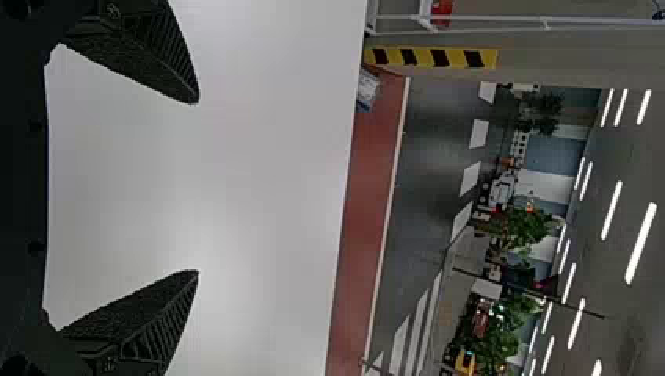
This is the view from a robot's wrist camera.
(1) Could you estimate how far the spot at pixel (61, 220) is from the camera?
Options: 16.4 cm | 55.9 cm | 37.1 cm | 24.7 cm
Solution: 24.7 cm
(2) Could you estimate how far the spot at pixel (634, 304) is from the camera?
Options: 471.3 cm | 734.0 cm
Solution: 471.3 cm
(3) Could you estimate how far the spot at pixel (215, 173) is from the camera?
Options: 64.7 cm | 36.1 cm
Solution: 36.1 cm
